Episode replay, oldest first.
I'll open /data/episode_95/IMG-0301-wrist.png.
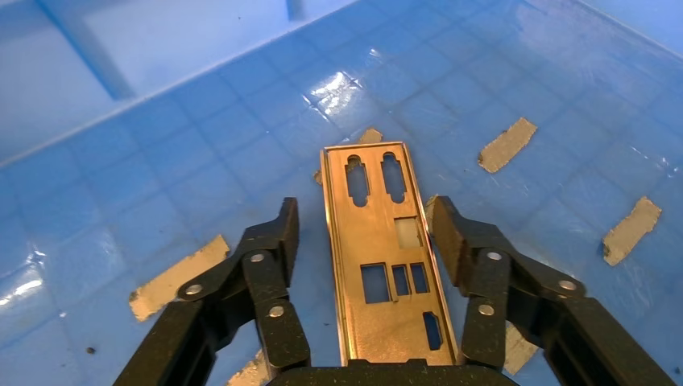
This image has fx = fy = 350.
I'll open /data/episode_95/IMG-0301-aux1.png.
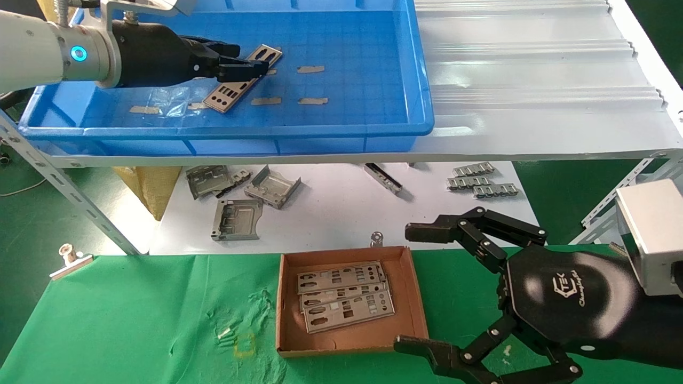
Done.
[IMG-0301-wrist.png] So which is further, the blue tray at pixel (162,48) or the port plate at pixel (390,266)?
blue tray
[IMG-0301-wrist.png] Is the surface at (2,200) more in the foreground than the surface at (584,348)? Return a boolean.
false
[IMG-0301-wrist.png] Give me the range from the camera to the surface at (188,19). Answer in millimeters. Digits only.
213
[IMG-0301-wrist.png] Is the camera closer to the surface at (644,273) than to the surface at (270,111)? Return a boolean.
true
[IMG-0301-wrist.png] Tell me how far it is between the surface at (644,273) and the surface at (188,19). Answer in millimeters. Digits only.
278
